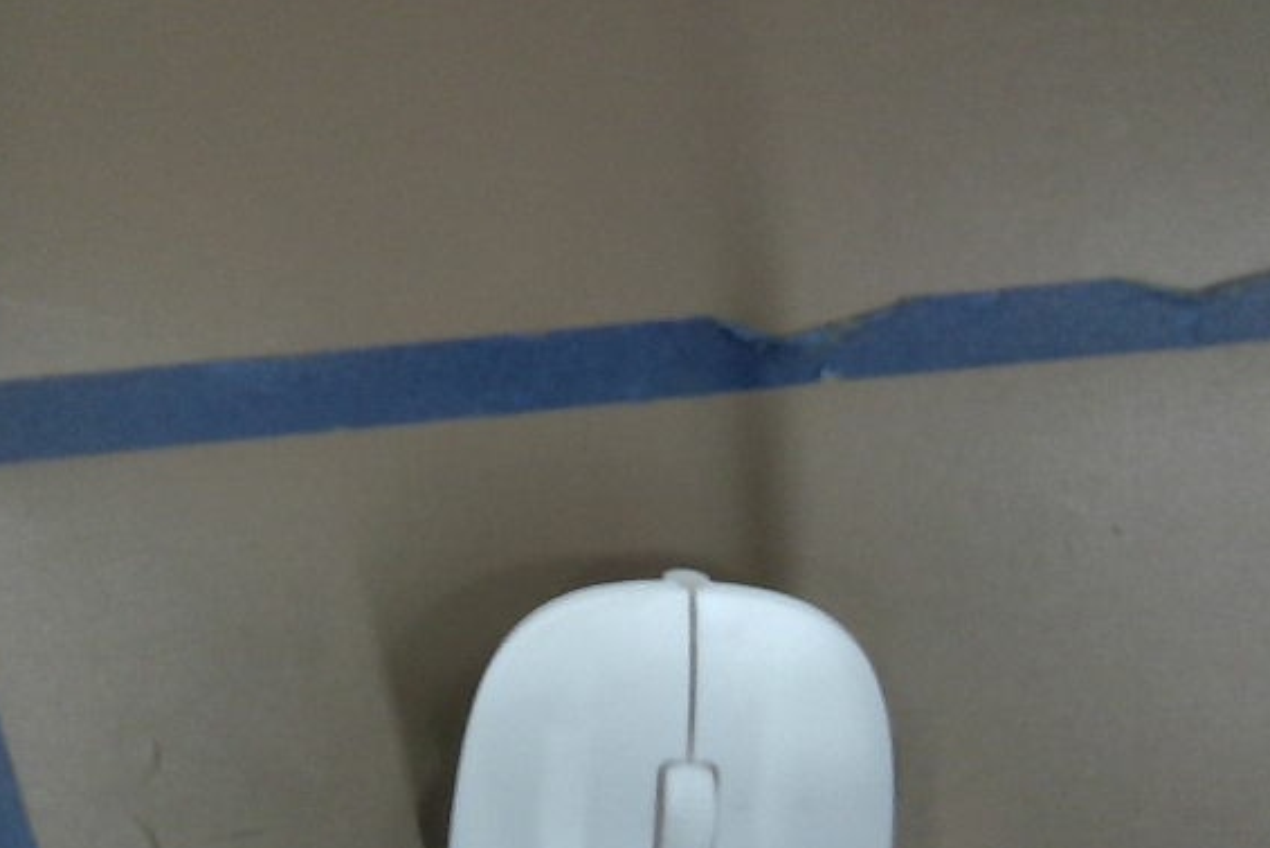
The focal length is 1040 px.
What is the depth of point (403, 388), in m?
0.127
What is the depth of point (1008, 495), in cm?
14.1
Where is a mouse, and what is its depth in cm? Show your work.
Pixel: (670, 835)
Edge pixels: (452, 815), (893, 815)
Apparent size = 893 - 452 = 441 px
Actual size ~ 5.6 cm
Distance from the camera = focal length * actual size / apparent size = 1040 * 5.6 / 441 = 13.2 cm
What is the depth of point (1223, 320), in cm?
13.6
